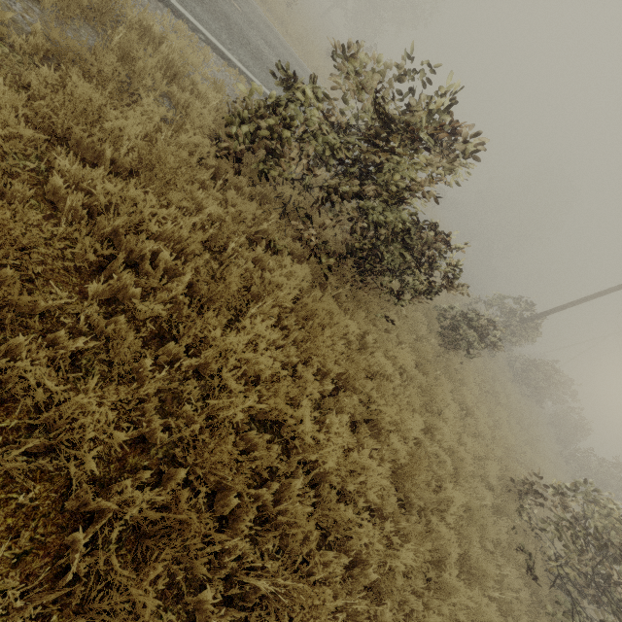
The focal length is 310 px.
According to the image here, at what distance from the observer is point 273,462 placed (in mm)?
3383

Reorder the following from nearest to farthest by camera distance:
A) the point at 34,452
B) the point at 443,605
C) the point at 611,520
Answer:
the point at 34,452 → the point at 443,605 → the point at 611,520

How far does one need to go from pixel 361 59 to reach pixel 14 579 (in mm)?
6099

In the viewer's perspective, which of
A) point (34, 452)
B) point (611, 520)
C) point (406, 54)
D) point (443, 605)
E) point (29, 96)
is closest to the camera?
point (34, 452)

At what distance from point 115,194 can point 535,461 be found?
17.9 m

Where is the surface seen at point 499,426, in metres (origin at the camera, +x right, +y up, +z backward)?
(7.34, -4.49, -12.13)

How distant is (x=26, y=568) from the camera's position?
1841 mm

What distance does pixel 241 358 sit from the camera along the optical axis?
140 inches

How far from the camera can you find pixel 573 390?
24.4m

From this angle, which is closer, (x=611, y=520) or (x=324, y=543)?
(x=324, y=543)

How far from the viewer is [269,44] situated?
10492mm

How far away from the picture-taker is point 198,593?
2438 mm

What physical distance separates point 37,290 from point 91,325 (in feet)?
1.52

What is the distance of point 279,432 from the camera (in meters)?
3.81

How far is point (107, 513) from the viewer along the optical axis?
207 centimetres

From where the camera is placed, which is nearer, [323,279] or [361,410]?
[361,410]

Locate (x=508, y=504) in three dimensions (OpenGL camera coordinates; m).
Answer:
(4.71, -4.62, -7.41)

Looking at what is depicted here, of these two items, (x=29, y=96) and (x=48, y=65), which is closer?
(x=29, y=96)

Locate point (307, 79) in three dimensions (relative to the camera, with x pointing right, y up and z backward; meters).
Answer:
(-0.14, 9.68, -12.99)

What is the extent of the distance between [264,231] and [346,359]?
2531 millimetres

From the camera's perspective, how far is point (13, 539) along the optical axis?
1.85 meters

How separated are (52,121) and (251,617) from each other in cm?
495
